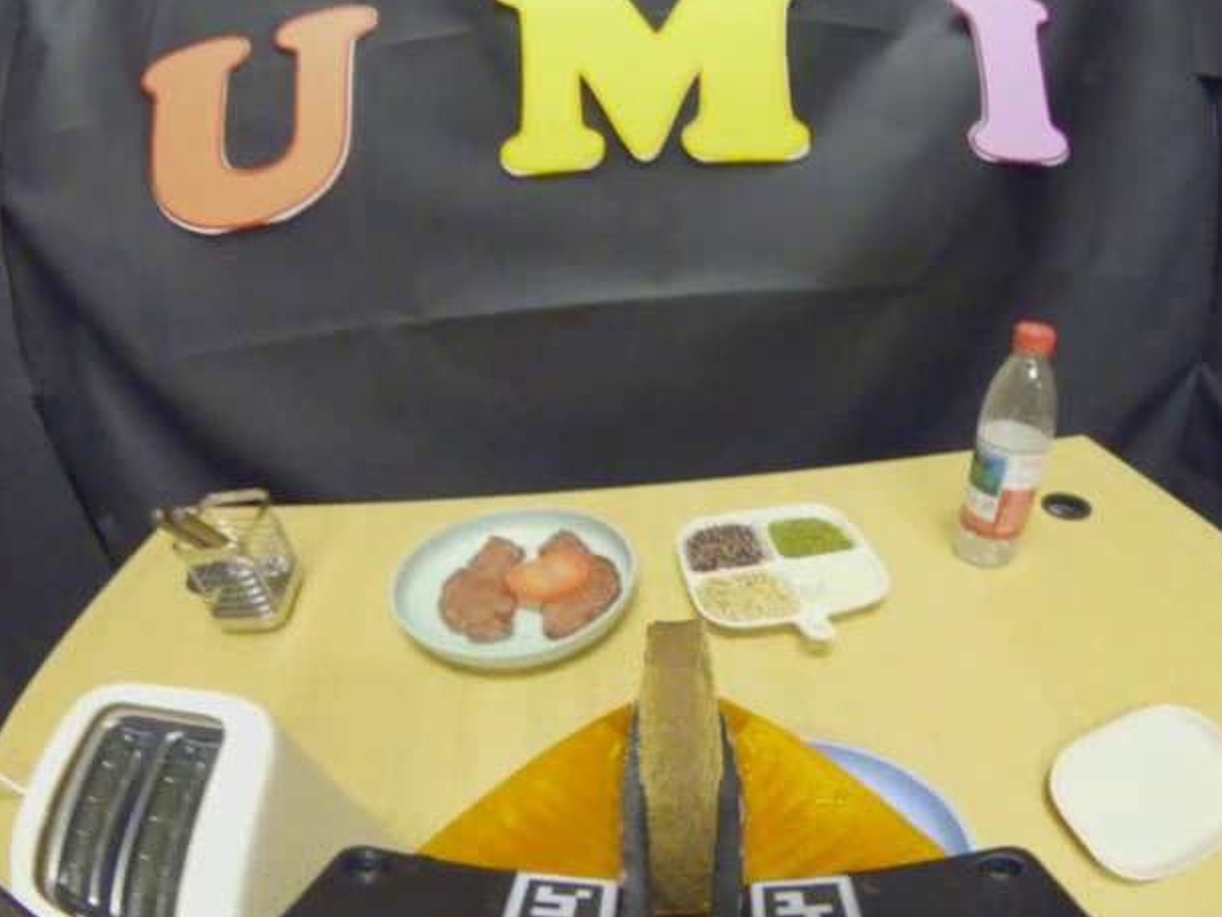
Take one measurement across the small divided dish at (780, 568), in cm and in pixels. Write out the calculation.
Physical size ≈ 16.0 cm
Edges: (688, 587), (882, 563)
Apparent size = √((882 − 688)² + (587 − 563)²) = 195 px
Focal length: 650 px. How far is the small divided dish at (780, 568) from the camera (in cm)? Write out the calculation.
Depth = focal length × physical size ÷ apparent size = 650 × 16.0 ÷ 195 = 53.3 cm
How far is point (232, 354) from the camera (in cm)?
62.3
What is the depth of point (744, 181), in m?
0.699
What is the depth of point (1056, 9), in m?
0.621
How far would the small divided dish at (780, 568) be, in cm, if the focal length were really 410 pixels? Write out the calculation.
Depth = focal length × physical size ÷ apparent size = 410 × 16.0 ÷ 195 = 33.6 cm
